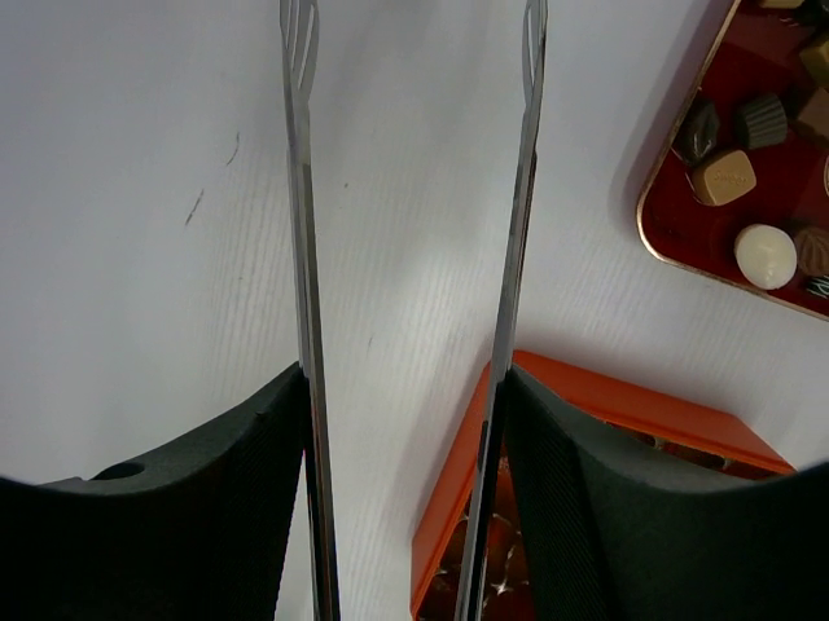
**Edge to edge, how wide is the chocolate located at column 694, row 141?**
Around 19 millimetres.

